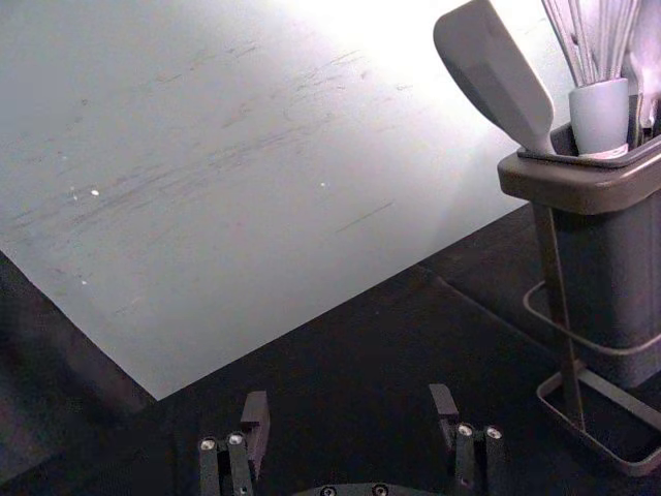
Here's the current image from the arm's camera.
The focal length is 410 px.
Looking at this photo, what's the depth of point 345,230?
29.5 inches
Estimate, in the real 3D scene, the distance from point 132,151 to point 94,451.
15.6 inches
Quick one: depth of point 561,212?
9.1 inches
